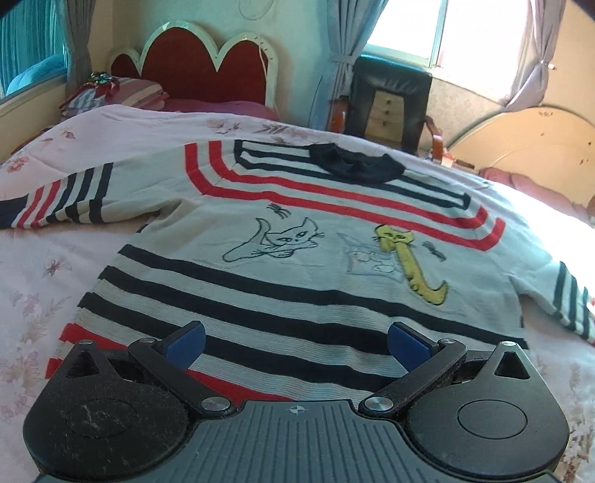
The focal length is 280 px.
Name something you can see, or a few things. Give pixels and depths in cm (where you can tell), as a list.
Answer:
- sweater [297, 268]: 26.6 cm
- bed [44, 230]

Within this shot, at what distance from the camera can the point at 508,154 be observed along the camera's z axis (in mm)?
1321

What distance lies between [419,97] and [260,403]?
1.652 meters

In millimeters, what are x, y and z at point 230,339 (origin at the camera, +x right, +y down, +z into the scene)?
(-51, 62, 206)

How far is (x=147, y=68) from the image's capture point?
1.442m

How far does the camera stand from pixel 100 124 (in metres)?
0.484

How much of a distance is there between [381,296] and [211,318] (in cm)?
15.0

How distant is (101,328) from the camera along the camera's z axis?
189 millimetres

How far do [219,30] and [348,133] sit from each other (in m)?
1.076

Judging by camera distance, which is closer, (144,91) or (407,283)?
(407,283)

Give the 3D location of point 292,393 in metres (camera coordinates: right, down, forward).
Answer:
(-0.003, 0.094, 0.181)

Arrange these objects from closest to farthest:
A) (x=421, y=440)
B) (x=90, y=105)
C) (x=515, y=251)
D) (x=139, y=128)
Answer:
(x=421, y=440)
(x=515, y=251)
(x=139, y=128)
(x=90, y=105)

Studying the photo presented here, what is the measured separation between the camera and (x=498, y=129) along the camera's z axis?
124.6cm

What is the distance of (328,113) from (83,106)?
1487mm

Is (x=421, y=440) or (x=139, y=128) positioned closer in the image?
(x=421, y=440)

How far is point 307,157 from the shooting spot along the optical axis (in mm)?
420

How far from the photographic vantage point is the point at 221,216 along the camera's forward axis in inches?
11.99

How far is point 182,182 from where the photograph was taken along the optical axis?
342 millimetres
